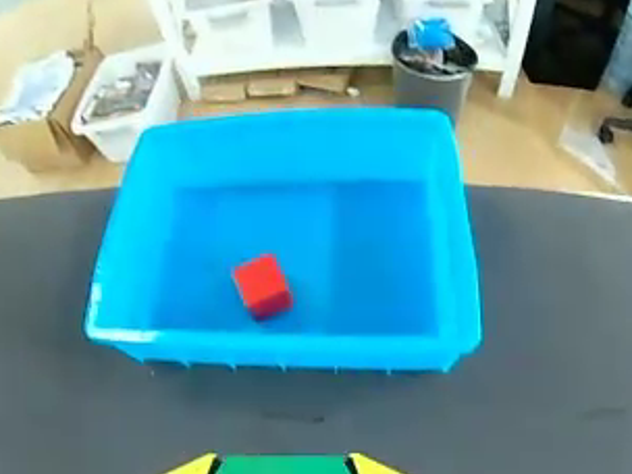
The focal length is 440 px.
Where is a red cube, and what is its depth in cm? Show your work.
Pixel: (258, 279)
Edges: (252, 261), (274, 315)
Size in the image = √((274 - 252)² + (315 - 261)²) = 58 px
Actual size ≈ 3.8 cm
Depth = focal length × actual size / size in the image = 440 × 3.8 / 58 = 28.8 cm
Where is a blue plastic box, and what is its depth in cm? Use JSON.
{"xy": [352, 192], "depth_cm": 32.9}
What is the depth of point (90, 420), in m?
0.286
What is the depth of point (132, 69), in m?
1.383
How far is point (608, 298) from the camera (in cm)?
27.3
